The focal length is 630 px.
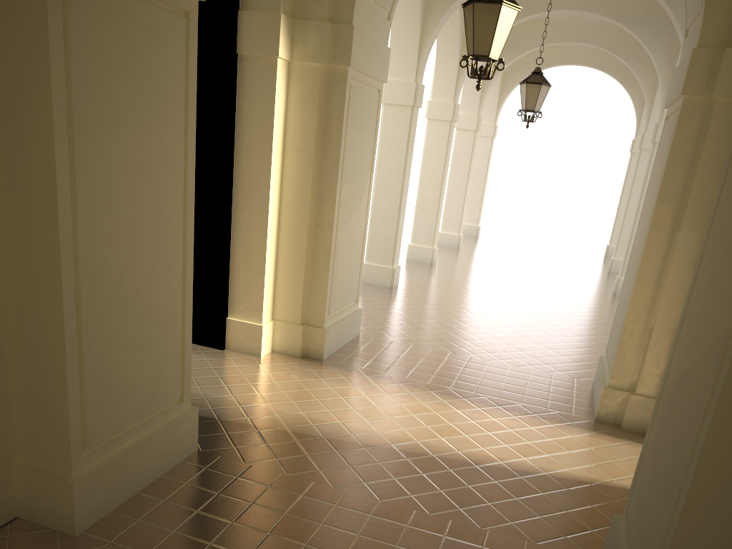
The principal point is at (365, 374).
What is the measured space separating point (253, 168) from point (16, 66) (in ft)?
13.8

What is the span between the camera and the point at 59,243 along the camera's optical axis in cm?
369

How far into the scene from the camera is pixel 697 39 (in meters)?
6.20

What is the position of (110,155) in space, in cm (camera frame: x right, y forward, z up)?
(-160, 393, 137)

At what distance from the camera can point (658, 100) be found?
17.2 meters

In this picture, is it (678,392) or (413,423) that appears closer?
(678,392)

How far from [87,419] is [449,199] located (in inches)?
679

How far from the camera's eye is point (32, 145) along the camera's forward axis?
11.7 feet

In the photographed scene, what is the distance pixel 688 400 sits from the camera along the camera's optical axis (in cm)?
334

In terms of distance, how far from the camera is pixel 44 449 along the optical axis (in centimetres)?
423

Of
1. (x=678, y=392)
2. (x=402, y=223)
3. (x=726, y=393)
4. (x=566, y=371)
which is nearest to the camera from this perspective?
(x=726, y=393)

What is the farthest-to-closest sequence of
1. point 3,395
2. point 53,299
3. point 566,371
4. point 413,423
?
point 566,371 → point 413,423 → point 3,395 → point 53,299

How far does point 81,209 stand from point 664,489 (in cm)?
375

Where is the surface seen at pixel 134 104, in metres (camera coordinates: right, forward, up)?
(-1.49, 4.03, 1.74)

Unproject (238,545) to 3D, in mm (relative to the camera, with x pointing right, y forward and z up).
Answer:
(-903, 4430, -1208)

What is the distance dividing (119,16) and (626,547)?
15.1 feet

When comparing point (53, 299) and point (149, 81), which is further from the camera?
point (149, 81)

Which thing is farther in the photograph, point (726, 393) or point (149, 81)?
point (149, 81)

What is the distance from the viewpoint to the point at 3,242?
383cm

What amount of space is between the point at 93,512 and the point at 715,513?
3.89m

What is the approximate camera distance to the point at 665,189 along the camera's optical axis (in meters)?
6.56

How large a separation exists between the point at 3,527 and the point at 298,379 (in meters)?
3.83

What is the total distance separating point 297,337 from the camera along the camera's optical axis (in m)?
8.30
